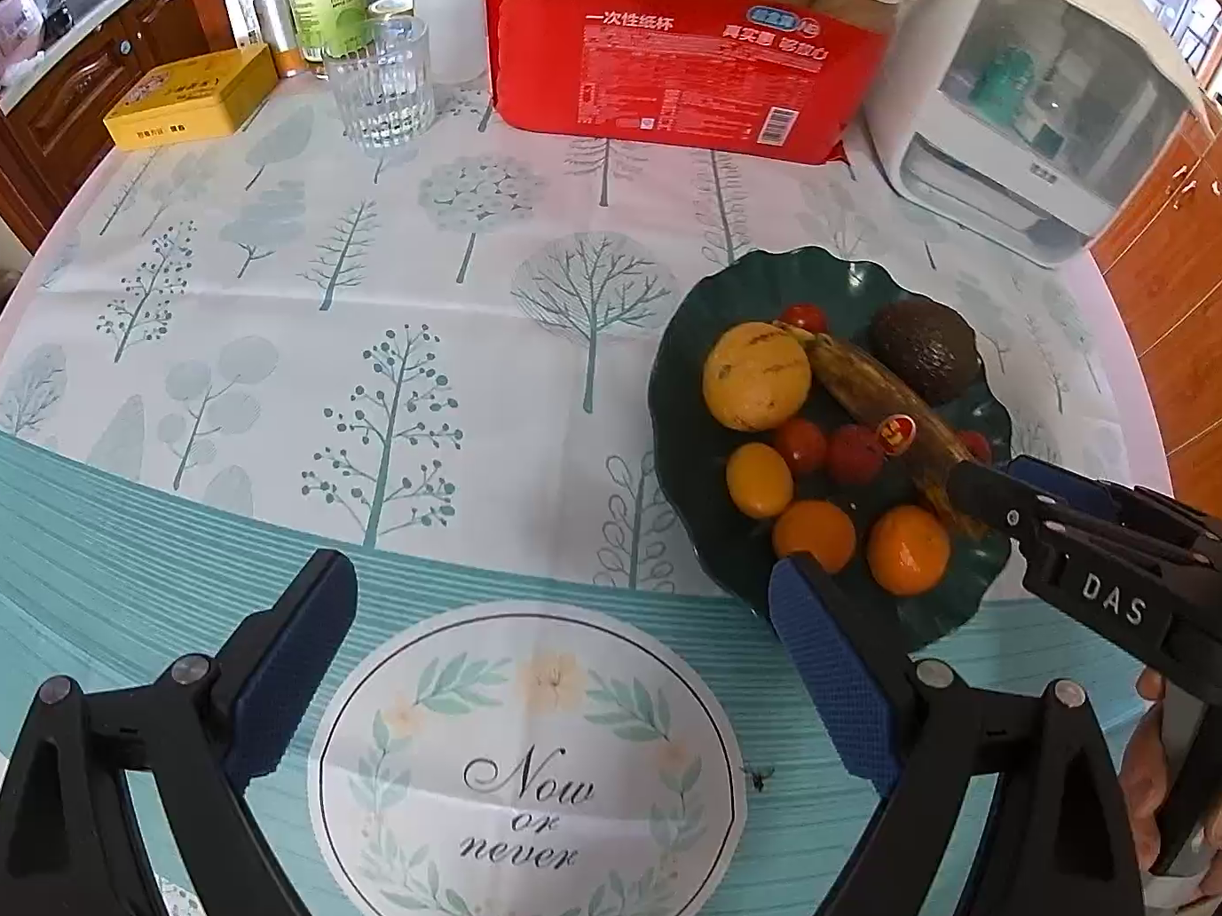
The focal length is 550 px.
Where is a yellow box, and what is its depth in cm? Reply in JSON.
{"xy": [202, 97], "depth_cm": 35.8}
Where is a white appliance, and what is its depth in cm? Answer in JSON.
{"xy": [991, 145], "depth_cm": 28.1}
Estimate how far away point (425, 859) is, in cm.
18.3
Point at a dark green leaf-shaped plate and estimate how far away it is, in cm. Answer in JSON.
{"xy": [760, 285], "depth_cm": 30.5}
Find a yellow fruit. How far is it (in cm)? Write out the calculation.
Pixel: (754, 369)
Edges: (756, 322), (756, 430)
Size in pixels = 430 - 322 = 108 px
Physical size: about 5.2 cm
Distance from the camera = focal length * physical size / size in pixels = 550 * 5.2 / 108 = 26.5 cm
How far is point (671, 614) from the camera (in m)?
0.24
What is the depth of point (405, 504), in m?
0.26
